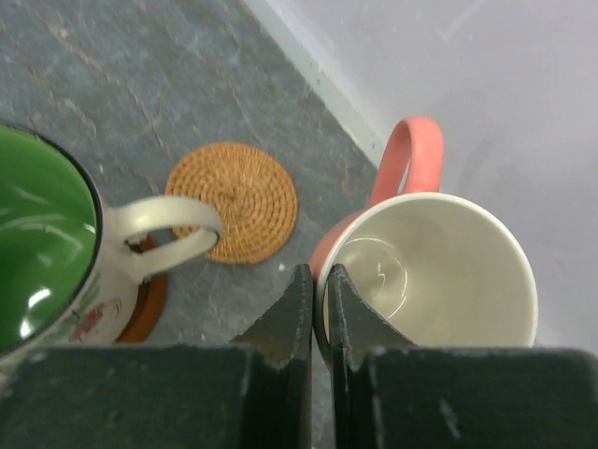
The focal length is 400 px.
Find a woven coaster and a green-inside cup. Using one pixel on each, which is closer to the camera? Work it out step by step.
Woven coaster: pixel (228, 175), depth ≈ 30.9 cm
Green-inside cup: pixel (13, 192), depth ≈ 20.9 cm
Compare the depths: 20.9 < 30.9
Answer: green-inside cup
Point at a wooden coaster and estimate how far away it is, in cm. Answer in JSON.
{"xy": [151, 298], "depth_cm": 26.5}
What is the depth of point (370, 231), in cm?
18.0
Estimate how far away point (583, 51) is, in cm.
22.1
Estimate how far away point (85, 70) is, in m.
0.311
